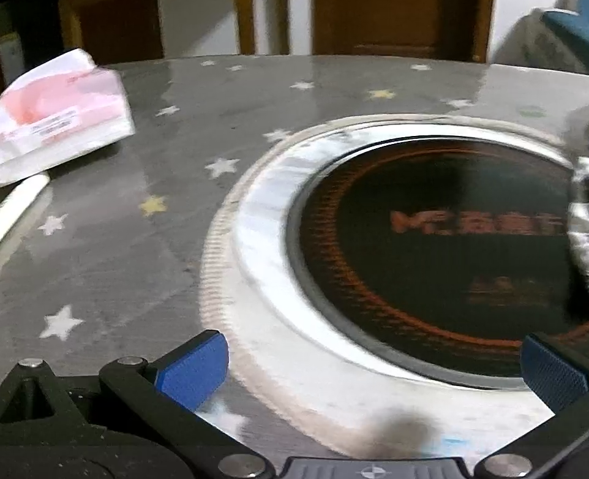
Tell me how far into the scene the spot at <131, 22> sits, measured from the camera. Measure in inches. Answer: 82.4 in.
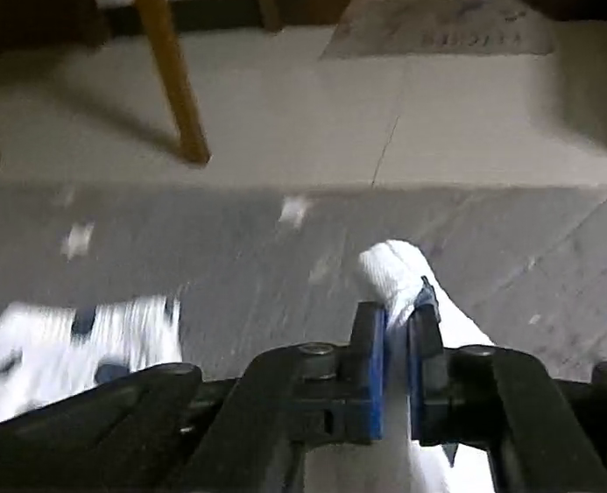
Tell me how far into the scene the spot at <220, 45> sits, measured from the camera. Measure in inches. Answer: 80.4 in.
